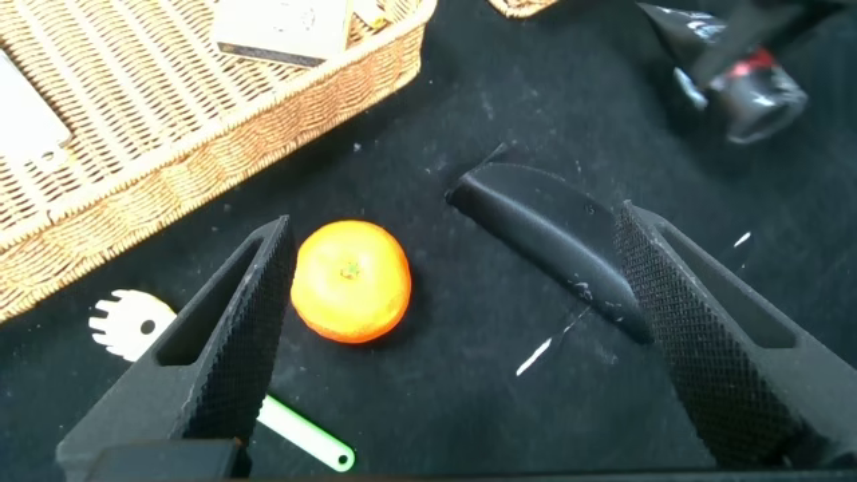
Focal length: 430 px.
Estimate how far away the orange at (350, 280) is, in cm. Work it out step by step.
True size: about 7.1 cm
Opposite edges: (350, 221), (350, 342)
Size in the image = 342 - 221 = 121 px
Distance from the camera = focal length * true size / size in the image = 430 * 7.1 / 121 = 25.2 cm
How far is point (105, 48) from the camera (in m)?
0.316
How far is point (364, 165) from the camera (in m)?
0.326
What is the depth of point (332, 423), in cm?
26.6
